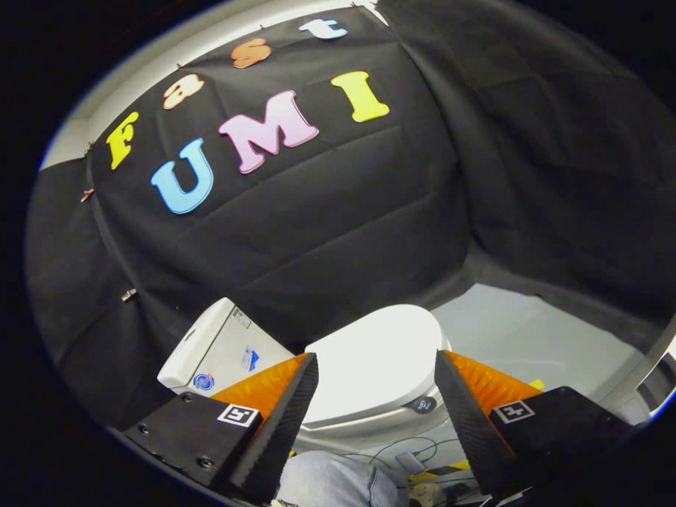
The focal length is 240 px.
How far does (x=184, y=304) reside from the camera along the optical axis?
105.7cm

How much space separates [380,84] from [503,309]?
129.5 centimetres

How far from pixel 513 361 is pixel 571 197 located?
70.3 cm

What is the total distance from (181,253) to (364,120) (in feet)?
3.463

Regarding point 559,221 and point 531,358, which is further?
point 559,221

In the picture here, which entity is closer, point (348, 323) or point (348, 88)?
point (348, 88)

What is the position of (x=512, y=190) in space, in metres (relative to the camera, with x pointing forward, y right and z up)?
(0.785, 0.714, 0.317)

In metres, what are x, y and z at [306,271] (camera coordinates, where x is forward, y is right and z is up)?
(1.062, -0.143, -0.090)

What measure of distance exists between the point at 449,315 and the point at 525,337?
1.279ft

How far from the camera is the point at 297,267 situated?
105.1 centimetres

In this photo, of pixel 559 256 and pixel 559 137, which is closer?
pixel 559 137

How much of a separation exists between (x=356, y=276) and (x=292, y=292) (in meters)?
0.308

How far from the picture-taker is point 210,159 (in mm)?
904

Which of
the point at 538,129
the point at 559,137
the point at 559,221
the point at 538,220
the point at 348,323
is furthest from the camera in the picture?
the point at 348,323

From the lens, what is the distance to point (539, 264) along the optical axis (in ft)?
2.491

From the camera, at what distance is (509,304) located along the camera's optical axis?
0.796 meters

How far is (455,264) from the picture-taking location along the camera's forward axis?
1.164 meters

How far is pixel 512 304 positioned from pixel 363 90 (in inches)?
50.22

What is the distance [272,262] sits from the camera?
3.387ft

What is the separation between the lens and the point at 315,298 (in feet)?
3.638

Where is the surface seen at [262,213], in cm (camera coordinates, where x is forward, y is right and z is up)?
(96.4, -31.8, 19.1)

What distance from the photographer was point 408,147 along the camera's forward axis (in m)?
0.948

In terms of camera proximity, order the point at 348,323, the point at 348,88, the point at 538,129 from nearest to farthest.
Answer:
the point at 538,129 < the point at 348,88 < the point at 348,323
